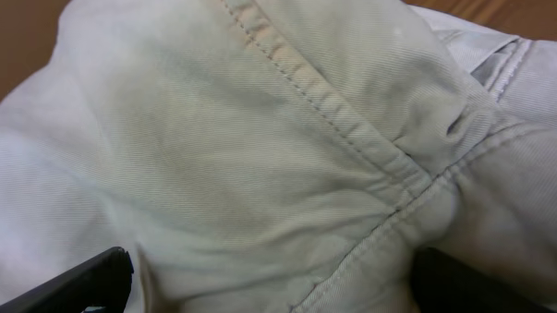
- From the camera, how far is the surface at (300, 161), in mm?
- Depth: 95mm.
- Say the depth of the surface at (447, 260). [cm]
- Somewhere near 8.1cm.
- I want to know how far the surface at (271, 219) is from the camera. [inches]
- About 3.7in from the camera.
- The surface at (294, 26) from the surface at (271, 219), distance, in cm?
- Roughly 6.3cm in a straight line.
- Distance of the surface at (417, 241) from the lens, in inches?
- Somewhere near 3.6in.
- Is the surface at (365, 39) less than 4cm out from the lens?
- no
